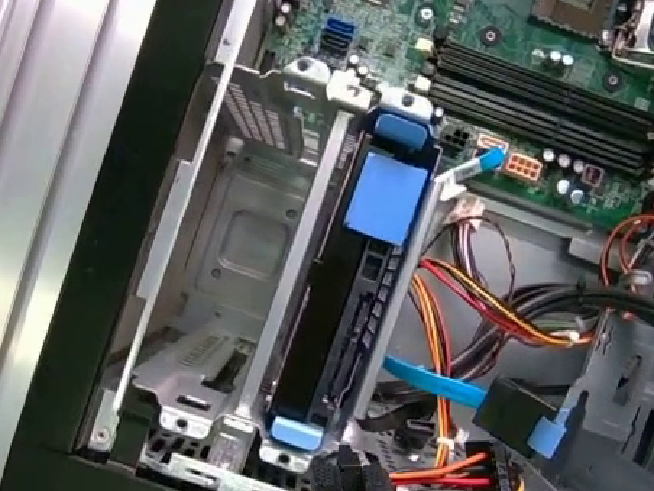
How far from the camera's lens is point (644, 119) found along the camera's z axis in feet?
1.08

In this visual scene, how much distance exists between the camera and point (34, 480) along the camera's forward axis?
0.558ft

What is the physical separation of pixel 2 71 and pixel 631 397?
1.310 feet

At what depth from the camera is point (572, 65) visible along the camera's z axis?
1.096 ft

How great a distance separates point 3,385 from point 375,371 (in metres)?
0.26

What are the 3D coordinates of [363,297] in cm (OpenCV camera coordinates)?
(1.2, 1.8, 19.3)

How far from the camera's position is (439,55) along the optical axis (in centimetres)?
32.5

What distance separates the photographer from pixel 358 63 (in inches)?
12.78

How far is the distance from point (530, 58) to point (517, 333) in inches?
6.43

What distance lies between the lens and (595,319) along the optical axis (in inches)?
12.72

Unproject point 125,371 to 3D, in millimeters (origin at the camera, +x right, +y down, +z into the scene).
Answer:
(-64, 40, 178)

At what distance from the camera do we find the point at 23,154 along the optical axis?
343 millimetres

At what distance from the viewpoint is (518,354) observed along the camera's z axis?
1.136ft

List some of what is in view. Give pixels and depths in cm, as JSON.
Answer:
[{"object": "metal drive cage", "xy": [236, 226], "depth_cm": 34.3}, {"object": "disk", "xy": [352, 315], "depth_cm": 19.3}, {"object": "black power connector", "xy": [489, 484], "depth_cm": 17.3}]

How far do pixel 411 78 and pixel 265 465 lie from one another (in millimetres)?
229

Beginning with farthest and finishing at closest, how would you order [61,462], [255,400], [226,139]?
[226,139] > [255,400] > [61,462]

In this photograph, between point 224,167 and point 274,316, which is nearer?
point 274,316

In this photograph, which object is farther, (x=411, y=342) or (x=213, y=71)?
(x=411, y=342)
